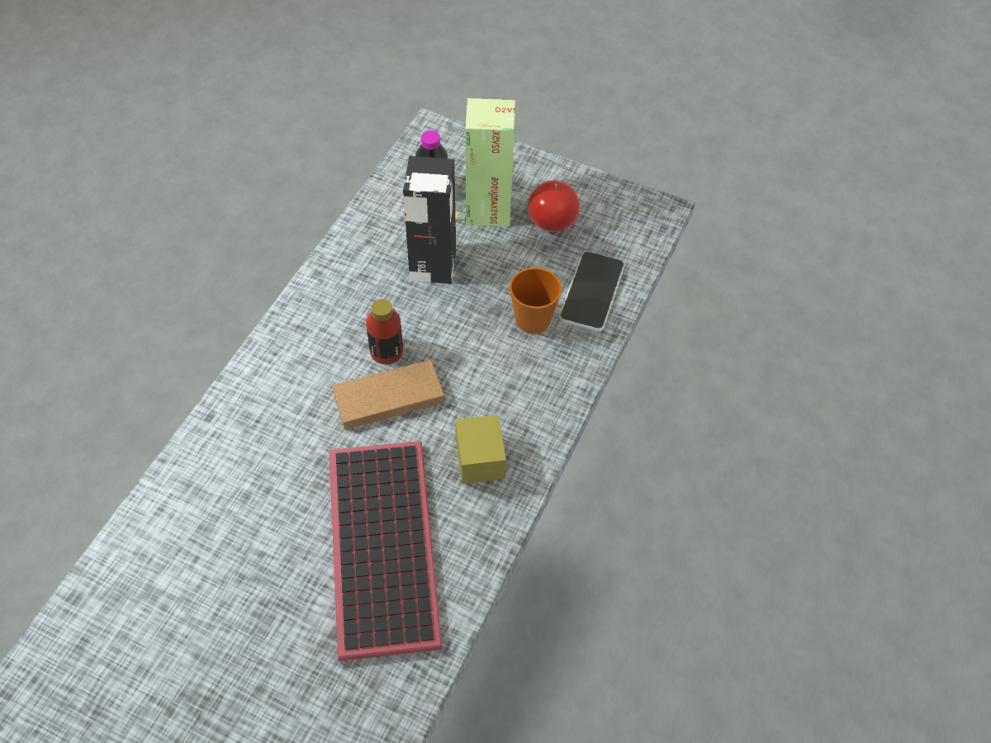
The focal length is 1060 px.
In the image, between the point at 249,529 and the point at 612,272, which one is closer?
the point at 249,529

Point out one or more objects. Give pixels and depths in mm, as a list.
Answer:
- phone [592,291]: 1659 mm
- box [430,219]: 1551 mm

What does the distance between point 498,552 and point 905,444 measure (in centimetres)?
140.9

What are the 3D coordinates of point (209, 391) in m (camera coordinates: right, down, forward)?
(-0.418, 0.030, 1.550)

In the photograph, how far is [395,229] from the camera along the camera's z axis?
1734mm

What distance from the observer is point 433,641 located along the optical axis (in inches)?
52.35

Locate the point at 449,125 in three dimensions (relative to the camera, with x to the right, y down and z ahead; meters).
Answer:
(-0.081, -0.434, 1.875)

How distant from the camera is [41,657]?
132.3 centimetres

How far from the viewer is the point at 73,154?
9.622 feet

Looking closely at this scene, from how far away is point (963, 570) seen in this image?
7.486ft

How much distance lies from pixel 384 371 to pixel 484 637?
842 millimetres

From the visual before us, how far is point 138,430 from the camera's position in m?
2.439

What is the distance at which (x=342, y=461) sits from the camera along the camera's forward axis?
4.822 feet

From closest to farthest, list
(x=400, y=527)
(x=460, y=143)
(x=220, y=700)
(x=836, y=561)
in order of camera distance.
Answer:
(x=220, y=700), (x=400, y=527), (x=460, y=143), (x=836, y=561)

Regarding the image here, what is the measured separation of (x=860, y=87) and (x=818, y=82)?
124mm

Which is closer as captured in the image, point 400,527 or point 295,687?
point 295,687

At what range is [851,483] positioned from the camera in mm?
2396

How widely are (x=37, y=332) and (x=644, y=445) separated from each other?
4.899 ft
